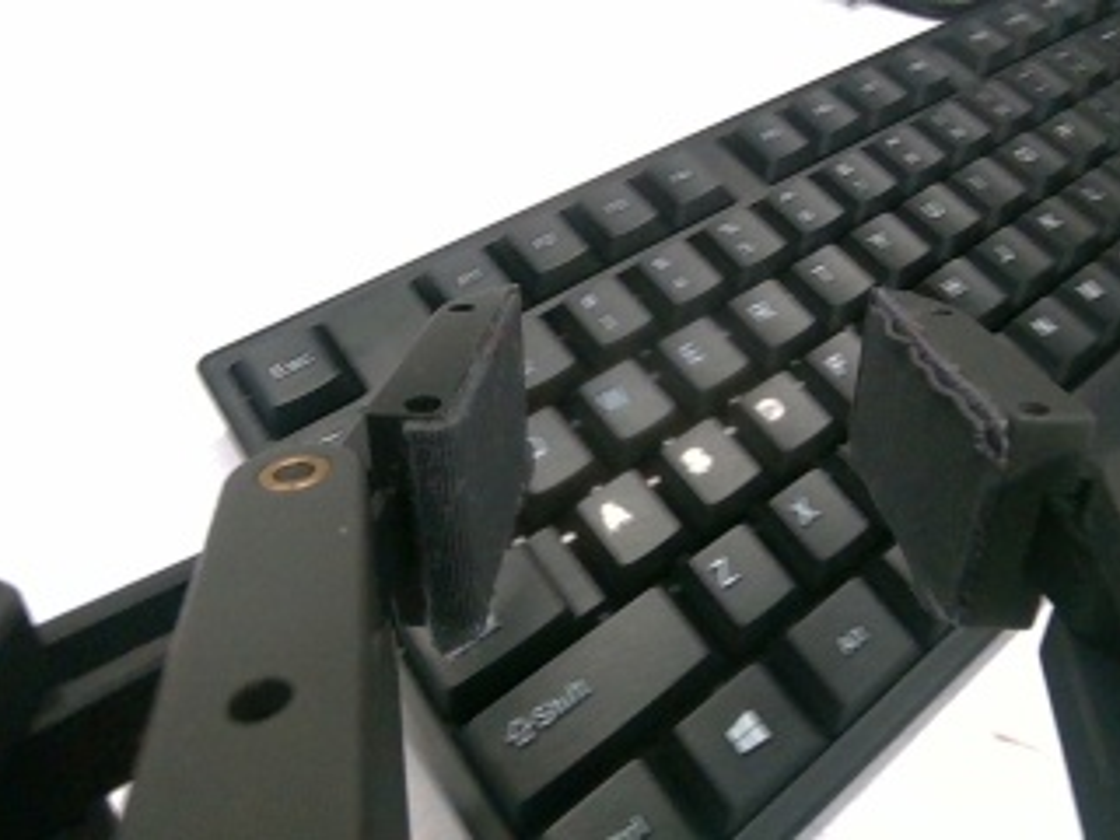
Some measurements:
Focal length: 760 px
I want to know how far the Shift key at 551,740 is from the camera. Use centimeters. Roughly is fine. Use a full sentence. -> The Shift key at 551,740 has a depth from the camera of 11 cm.
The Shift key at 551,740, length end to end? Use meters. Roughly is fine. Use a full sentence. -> In the real world, the longest dimension of the Shift key at 551,740 is about 0.04 m.
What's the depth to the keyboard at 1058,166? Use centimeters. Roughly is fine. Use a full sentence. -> The keyboard at 1058,166 has a depth from the camera of 19 cm.
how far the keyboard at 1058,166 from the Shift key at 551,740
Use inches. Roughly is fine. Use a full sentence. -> Going straight from the keyboard at 1058,166 to the Shift key at 551,740 covers 7 in.
